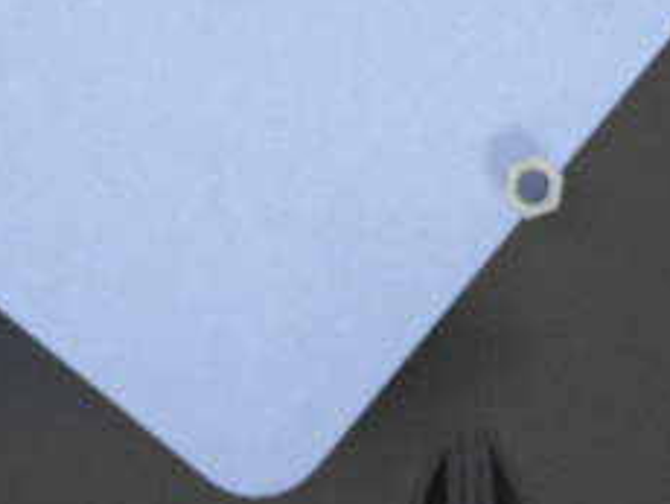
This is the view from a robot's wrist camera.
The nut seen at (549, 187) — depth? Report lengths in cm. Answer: About 18.4 cm.
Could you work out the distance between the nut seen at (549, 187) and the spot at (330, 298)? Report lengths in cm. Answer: About 5.8 cm.
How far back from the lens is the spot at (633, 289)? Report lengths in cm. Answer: About 19.1 cm.
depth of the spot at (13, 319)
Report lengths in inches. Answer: About 7.9 in.
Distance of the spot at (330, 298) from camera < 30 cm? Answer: Yes.
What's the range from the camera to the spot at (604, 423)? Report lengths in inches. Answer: About 7.6 in.
